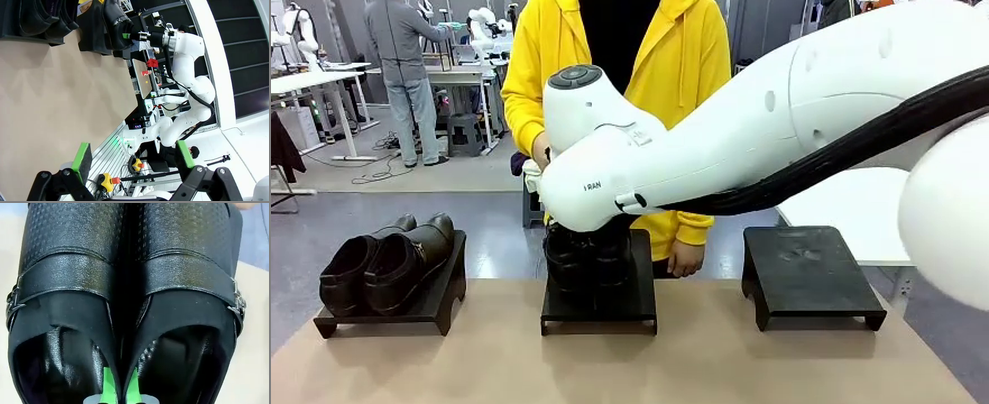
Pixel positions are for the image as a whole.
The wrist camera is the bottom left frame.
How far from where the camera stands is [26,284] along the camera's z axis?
109 millimetres

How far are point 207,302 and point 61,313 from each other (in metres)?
0.069

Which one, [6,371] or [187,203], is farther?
[6,371]

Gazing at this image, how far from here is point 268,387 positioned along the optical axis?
35.0 cm

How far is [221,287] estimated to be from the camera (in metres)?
0.109

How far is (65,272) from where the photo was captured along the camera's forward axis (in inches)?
4.21

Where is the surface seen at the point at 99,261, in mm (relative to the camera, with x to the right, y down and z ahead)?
(-17, -22, 114)

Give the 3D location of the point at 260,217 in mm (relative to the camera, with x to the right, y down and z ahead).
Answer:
(874, -599, 1324)

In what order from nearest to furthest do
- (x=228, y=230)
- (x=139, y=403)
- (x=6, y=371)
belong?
(x=139, y=403)
(x=228, y=230)
(x=6, y=371)

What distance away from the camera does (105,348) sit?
0.357 feet

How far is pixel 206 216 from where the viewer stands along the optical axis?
4.76 inches

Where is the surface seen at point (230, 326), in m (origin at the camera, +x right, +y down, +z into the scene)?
(0.050, 0.011, 0.110)

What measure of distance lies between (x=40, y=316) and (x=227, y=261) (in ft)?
0.338

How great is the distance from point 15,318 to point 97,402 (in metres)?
0.061

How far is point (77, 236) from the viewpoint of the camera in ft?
0.370

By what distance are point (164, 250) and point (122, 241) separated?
27 mm

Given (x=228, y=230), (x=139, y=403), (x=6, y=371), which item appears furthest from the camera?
(x=6, y=371)

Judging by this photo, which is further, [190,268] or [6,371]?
[6,371]

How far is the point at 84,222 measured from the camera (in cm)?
11.5

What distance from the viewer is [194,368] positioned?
0.130 m

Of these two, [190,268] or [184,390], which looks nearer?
[190,268]

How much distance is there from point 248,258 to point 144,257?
138.3cm

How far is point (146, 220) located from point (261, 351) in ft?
1.112
